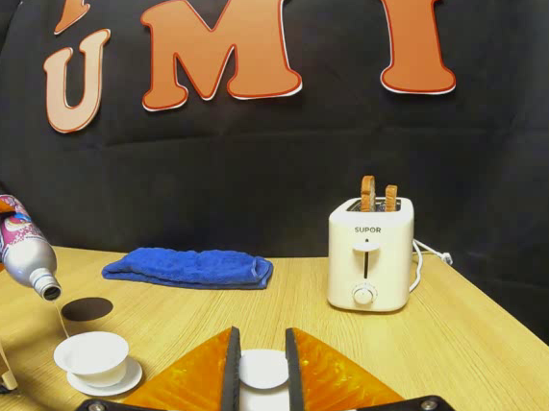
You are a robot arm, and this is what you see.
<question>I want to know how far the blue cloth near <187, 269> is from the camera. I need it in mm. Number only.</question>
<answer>588</answer>
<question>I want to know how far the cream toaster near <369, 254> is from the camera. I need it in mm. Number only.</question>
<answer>389</answer>
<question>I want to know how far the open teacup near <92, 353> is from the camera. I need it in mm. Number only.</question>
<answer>239</answer>
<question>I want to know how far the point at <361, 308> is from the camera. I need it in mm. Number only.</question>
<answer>407</answer>
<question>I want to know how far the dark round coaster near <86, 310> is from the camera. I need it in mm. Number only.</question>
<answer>427</answer>
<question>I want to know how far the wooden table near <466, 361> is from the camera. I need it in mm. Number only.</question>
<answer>249</answer>
